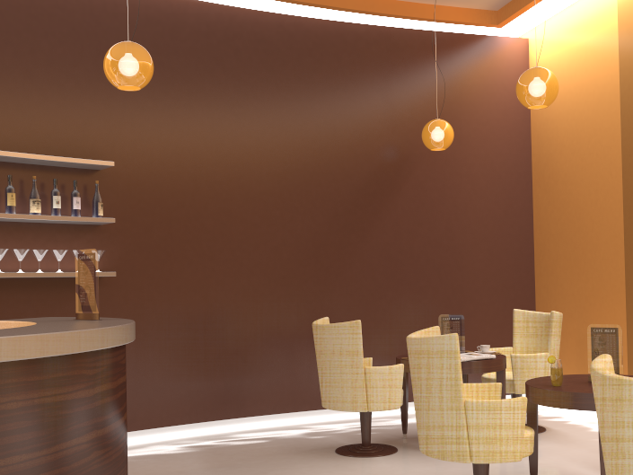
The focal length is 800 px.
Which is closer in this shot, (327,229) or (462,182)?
(327,229)

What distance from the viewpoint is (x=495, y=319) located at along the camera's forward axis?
26.4ft

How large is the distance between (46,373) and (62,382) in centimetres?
11

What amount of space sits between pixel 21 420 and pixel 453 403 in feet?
6.72

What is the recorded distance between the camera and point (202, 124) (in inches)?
279

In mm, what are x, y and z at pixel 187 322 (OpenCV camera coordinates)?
(-1113, 737, 6888)

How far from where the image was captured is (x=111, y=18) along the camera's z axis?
6.68m

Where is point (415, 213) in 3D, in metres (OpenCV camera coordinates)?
(0.98, -0.24, 7.87)

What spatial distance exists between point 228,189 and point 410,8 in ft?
8.38

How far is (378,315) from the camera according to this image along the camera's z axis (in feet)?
25.2

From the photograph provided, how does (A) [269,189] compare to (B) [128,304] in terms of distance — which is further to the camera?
(A) [269,189]

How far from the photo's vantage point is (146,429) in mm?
6734

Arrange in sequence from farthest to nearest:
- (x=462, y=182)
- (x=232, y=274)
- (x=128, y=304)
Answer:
(x=462, y=182)
(x=232, y=274)
(x=128, y=304)

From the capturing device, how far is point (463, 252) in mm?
7994

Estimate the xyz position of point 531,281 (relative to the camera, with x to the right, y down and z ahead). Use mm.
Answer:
(2226, 456, 8174)

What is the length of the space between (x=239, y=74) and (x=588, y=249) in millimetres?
3567

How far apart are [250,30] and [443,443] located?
459 centimetres

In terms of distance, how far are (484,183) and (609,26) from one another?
193 centimetres

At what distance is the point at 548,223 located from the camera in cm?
794

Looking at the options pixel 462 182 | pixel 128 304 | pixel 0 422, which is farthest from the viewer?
pixel 462 182

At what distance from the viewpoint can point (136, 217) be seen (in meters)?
6.70

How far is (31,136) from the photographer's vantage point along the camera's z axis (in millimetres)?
6199

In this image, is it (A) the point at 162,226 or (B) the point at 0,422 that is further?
(A) the point at 162,226
